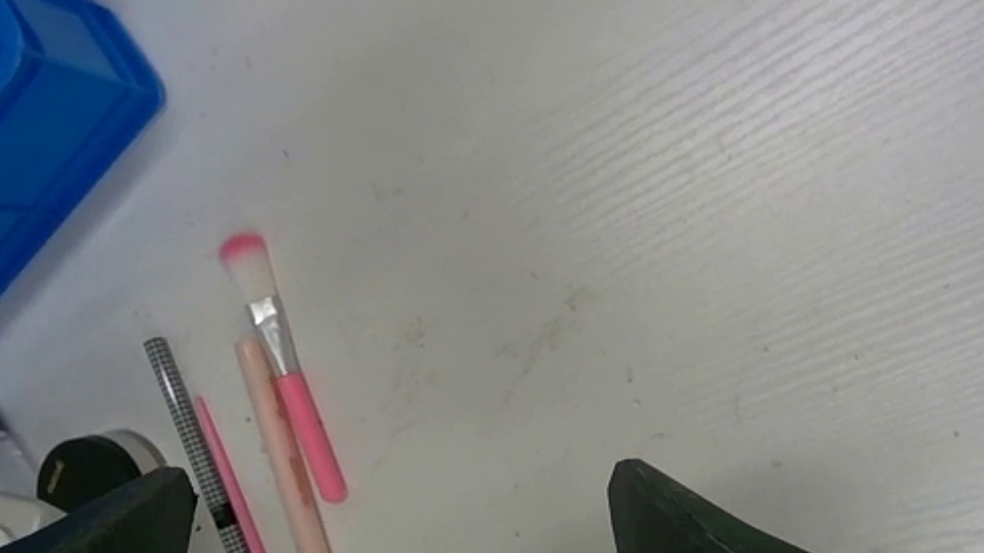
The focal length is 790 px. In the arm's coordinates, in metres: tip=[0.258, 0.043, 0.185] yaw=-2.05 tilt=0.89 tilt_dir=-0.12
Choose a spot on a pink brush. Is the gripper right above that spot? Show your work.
Pink brush: at (244, 254)
Where the gripper would land: (588, 401)
Gap right in the image ≈ -0.149 m
Gap up in the image ≈ 0.061 m
Image right, in the arm's axes = (cos(yaw), sin(yaw)) = (cos(-2.05), sin(-2.05)) = (-0.461, -0.887)
Image up, in the arm's axes = (-sin(yaw), cos(yaw)) = (0.887, -0.461)
Move = gap right * image right + gap up * image up = -0.149 * (-0.461, -0.887) + 0.061 * (0.887, -0.461) = (0.123, 0.104) m
Goal = tip + move = (0.258, 0.043) + (0.123, 0.104) = (0.381, 0.147) m
Distance to move = sqrt(0.123^2 + 0.104^2) = 0.161 m
Lined up (within 0.02 m)? 0.161 >= 0.02, so no
